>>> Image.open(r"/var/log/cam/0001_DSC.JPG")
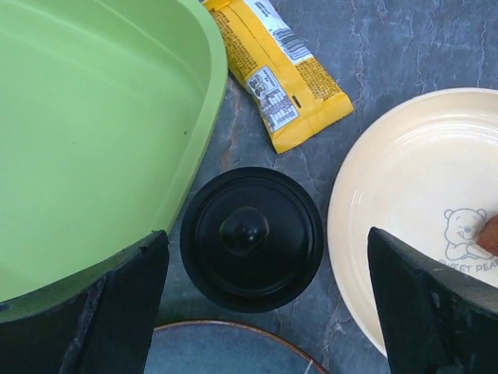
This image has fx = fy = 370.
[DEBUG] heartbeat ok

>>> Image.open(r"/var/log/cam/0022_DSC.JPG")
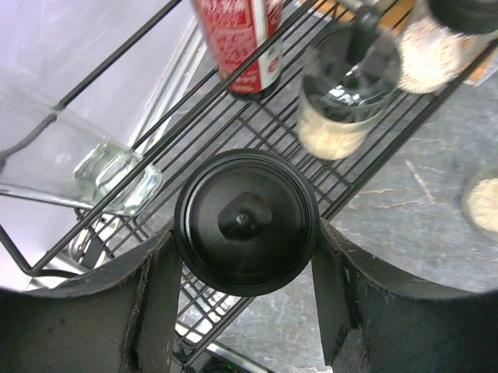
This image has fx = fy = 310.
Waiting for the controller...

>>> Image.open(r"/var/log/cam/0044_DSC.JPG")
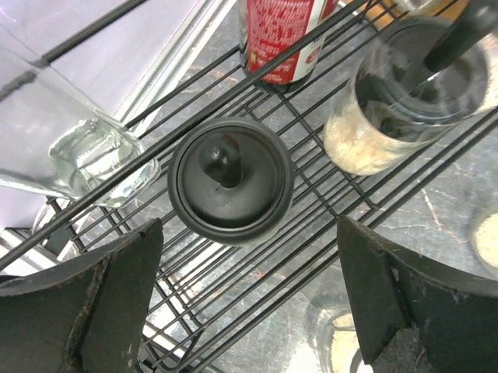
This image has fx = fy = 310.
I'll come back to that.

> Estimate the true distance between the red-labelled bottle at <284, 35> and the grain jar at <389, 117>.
7.9 centimetres
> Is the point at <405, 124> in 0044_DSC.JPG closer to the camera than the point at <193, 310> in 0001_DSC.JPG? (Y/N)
Y
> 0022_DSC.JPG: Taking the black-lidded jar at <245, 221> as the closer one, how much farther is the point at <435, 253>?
27.9 centimetres
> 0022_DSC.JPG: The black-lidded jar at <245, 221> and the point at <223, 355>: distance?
35.4 centimetres
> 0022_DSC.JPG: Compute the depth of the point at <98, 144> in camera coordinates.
25.4 centimetres
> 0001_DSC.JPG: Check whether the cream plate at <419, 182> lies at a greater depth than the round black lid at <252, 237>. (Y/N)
Y
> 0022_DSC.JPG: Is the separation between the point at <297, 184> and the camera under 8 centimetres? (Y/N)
N
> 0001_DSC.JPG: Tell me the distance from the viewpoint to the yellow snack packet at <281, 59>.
26.7 centimetres
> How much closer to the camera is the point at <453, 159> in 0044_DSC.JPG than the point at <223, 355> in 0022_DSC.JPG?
16.9 centimetres
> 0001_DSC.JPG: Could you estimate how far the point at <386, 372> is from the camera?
23.9 centimetres
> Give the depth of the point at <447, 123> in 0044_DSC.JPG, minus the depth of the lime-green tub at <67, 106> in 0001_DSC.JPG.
-14.4 centimetres
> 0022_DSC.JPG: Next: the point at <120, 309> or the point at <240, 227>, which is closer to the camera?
The point at <120, 309>
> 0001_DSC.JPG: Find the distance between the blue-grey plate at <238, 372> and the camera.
23.5 centimetres
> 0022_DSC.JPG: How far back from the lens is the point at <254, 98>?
29.9 centimetres
